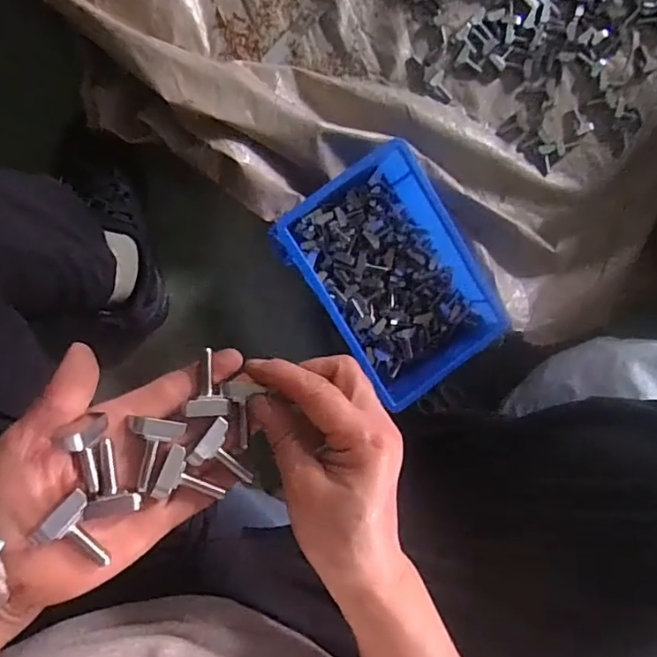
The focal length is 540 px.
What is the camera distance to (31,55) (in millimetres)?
560

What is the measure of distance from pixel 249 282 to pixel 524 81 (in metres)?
0.425

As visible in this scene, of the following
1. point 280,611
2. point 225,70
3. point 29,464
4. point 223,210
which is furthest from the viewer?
point 223,210

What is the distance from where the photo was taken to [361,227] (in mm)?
628

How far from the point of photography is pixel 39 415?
24.3 centimetres

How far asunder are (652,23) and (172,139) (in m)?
0.627

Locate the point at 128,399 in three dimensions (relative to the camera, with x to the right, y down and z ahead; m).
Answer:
(-0.099, 0.035, 0.269)

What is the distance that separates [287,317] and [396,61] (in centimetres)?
33.7

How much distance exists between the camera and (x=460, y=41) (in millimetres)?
662

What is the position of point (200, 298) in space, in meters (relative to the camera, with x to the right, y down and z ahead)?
(-0.152, -0.035, 0.648)

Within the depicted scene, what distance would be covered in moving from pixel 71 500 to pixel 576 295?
0.611m

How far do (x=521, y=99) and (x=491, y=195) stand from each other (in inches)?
4.94

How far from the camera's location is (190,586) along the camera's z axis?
0.356 meters

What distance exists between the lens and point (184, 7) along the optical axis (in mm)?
614

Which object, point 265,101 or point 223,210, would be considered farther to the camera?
point 223,210

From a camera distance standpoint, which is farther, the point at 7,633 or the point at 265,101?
the point at 265,101

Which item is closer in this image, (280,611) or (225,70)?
(280,611)

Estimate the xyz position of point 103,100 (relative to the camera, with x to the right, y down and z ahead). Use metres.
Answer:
(-0.234, -0.238, 0.566)

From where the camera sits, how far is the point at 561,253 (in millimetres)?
661

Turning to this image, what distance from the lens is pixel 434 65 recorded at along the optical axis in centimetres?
66.1

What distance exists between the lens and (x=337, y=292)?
62.5 centimetres

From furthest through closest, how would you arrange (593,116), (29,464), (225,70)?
(593,116)
(225,70)
(29,464)

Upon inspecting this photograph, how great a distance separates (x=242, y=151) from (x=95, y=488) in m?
0.412
